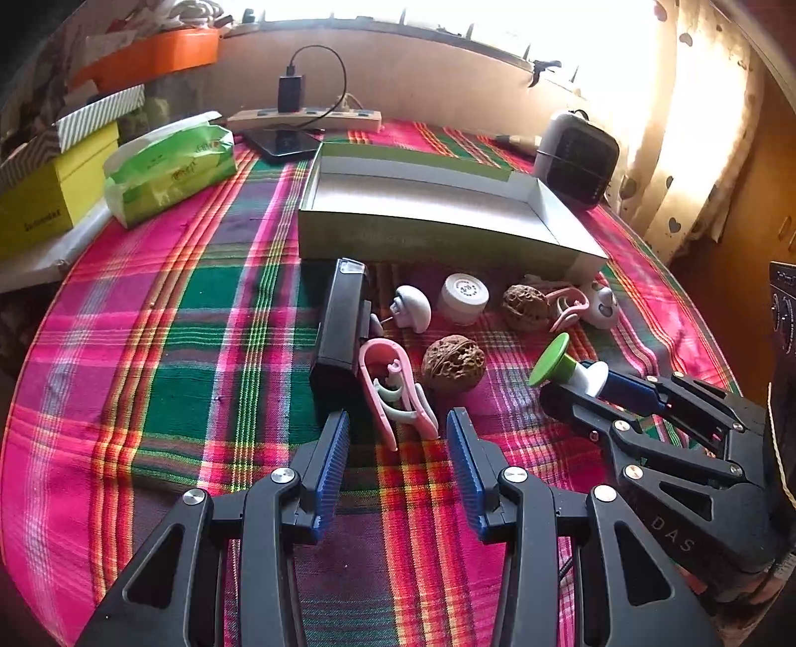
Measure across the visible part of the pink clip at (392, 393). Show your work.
Actual size: about 2.2 cm
Edges: (368, 404), (417, 383)
Size in pixels = sqrt((417 - 368)^2 + (404 - 383)^2) = 53 px
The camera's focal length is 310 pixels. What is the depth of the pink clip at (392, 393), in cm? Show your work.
Depth = focal length * actual size / size in pixels = 310 * 2.2 / 53 = 12.9 cm
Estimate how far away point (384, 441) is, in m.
0.127
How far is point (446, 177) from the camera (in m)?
0.285
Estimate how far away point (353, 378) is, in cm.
12.3
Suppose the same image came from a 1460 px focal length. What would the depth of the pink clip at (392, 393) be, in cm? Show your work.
Depth = focal length * actual size / size in pixels = 1460 * 2.2 / 53 = 60.6 cm
